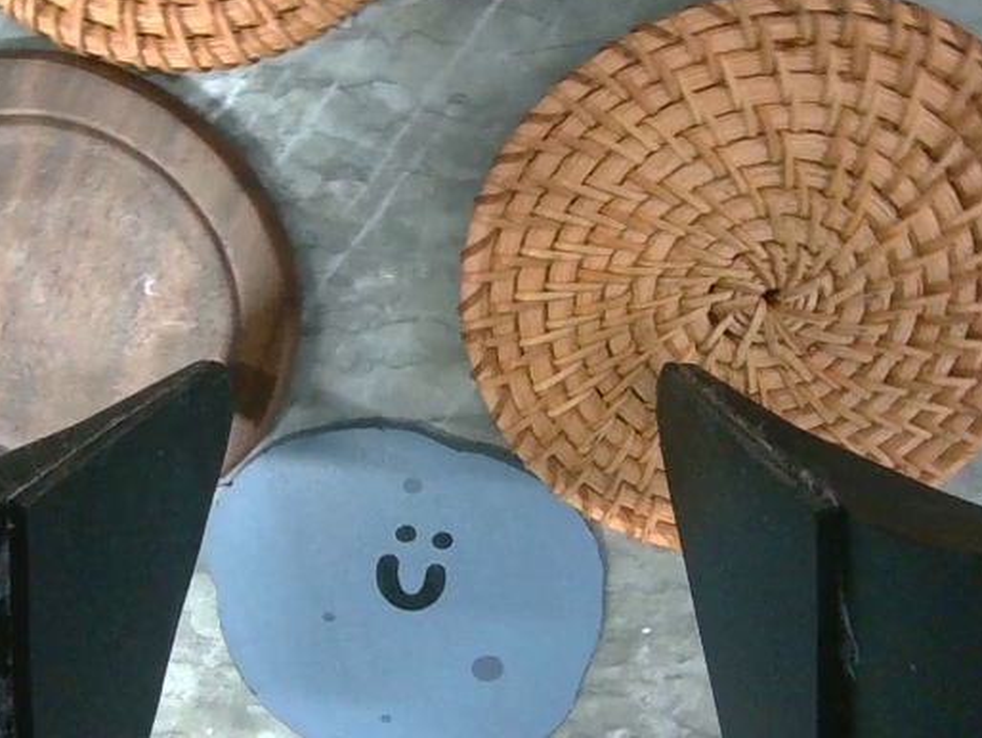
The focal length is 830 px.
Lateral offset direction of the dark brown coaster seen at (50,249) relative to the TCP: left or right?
left
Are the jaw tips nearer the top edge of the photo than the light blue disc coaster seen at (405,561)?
yes
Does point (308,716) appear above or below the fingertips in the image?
below
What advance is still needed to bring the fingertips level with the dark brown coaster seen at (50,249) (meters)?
around 0.017 m
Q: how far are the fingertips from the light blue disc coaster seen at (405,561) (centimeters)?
around 4.8 cm
